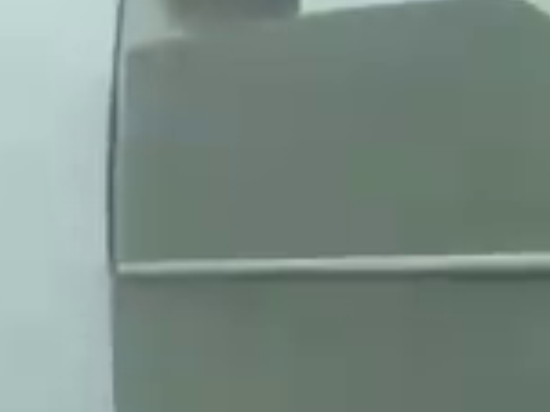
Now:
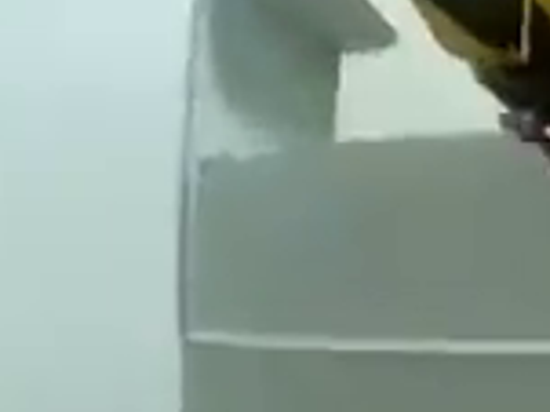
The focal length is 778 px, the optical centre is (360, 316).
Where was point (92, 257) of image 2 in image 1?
[64, 235]
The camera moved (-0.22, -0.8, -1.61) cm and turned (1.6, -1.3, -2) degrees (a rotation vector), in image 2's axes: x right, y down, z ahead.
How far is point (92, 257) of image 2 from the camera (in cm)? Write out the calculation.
In image 1: (64, 235)
Lens distortion: too large to triangulate
Depth by eye ≈ 63.8 cm
